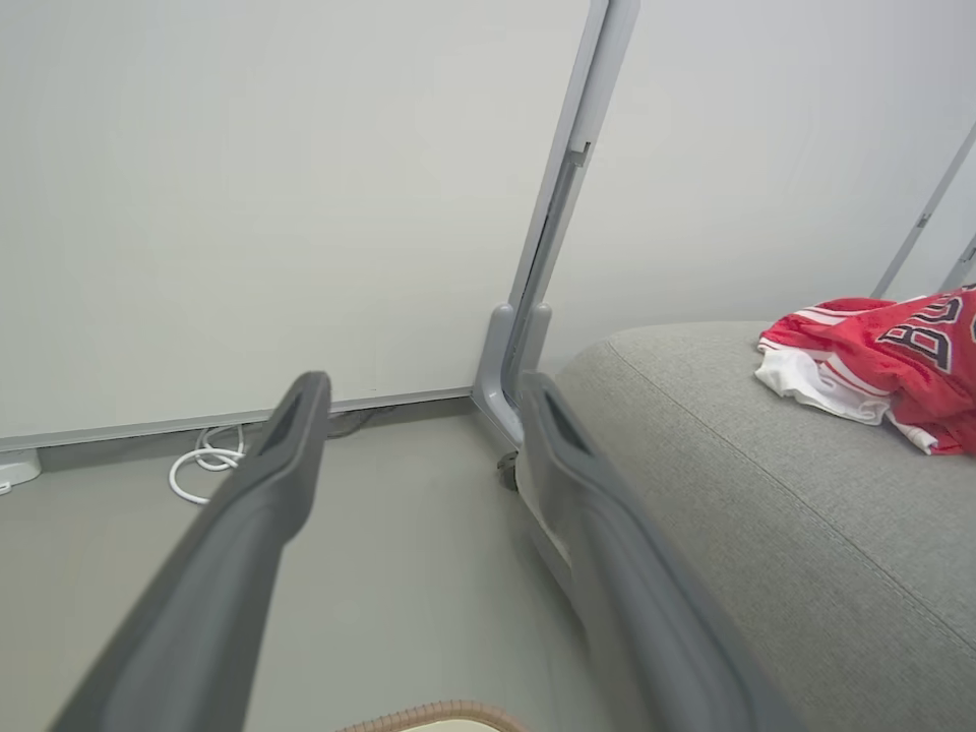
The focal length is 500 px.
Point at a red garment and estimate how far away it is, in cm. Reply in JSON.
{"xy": [950, 349], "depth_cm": 36.0}
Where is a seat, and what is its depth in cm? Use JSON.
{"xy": [891, 562], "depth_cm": 30.0}
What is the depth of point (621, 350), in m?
0.522
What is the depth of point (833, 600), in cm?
30.7
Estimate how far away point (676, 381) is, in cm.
46.1
